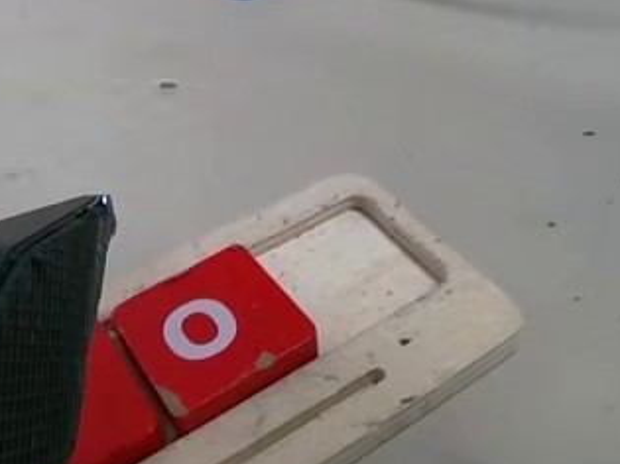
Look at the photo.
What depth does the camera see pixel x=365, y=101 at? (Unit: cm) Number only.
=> 22.5
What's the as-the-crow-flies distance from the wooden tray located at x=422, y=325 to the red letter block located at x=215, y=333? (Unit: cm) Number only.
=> 4.2
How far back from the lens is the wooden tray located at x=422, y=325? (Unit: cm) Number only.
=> 16.2
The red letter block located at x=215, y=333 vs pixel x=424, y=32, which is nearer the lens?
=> red letter block located at x=215, y=333
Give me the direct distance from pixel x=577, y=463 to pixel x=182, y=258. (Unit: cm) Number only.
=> 9.2
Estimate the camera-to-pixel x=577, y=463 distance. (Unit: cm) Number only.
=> 14.3
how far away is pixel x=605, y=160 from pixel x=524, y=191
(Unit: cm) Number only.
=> 2.6
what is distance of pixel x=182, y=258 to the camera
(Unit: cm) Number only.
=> 17.6
